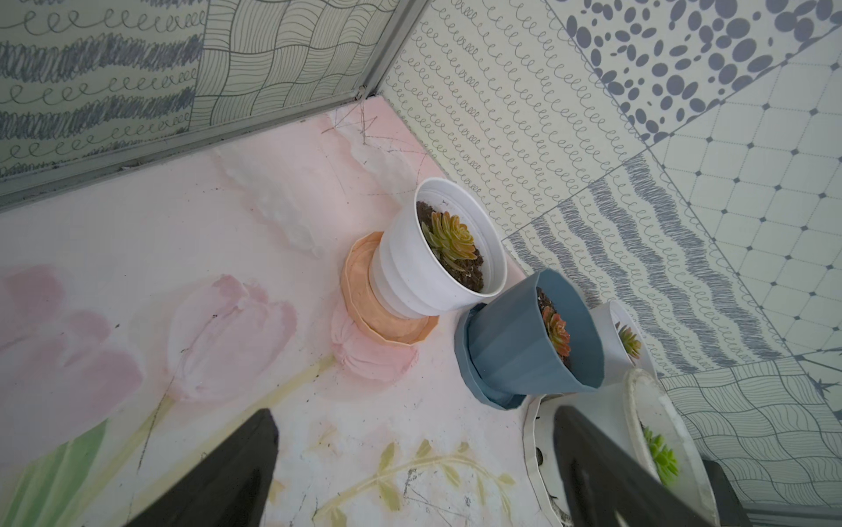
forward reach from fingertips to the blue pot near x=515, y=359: 18.3 cm.
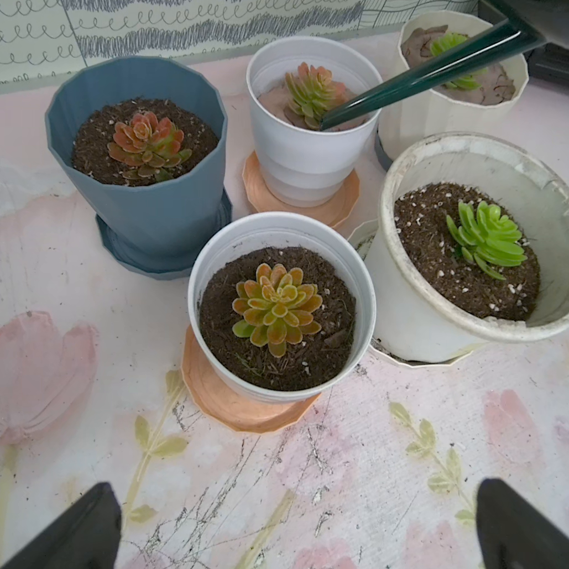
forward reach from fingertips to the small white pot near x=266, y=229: 21.8 cm.
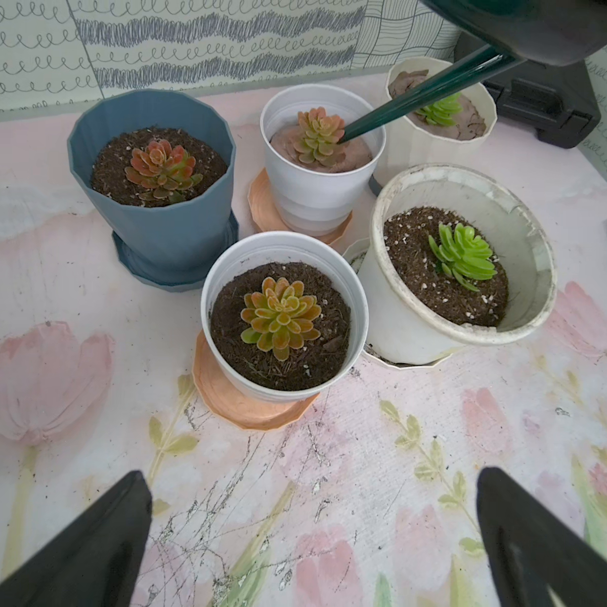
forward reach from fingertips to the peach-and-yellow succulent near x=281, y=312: 16.6 cm.
